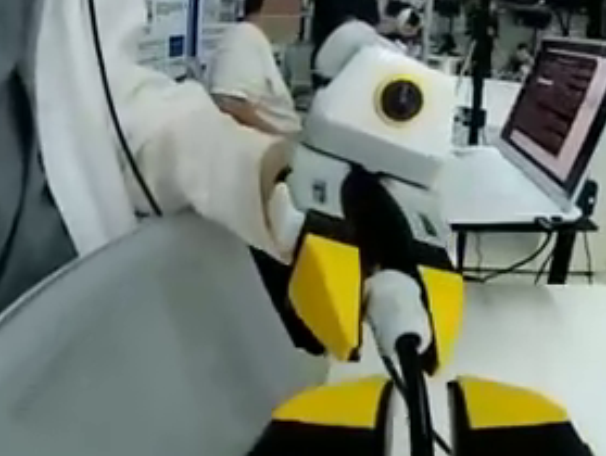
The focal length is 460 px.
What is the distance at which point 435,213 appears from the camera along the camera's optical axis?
0.762 feet

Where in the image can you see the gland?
(394, 311)

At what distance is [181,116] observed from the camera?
0.35 meters

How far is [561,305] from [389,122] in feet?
1.72

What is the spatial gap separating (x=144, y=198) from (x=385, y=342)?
271 millimetres

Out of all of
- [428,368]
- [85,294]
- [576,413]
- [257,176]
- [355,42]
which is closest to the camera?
[428,368]

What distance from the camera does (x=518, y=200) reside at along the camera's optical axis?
1.951ft

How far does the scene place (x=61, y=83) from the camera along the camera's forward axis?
28.1cm

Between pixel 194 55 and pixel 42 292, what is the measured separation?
2684 millimetres

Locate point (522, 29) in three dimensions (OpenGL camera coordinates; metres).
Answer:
(2.023, 1.900, -3.688)

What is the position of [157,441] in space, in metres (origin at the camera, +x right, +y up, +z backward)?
(-0.112, -0.152, -0.293)

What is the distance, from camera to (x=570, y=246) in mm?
696

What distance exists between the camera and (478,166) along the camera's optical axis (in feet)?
2.42

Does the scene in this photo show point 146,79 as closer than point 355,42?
No

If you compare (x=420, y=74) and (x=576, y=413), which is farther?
(x=576, y=413)

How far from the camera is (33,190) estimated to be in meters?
0.27

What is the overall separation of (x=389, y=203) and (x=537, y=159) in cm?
54.4

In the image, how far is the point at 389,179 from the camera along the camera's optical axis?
0.25 metres
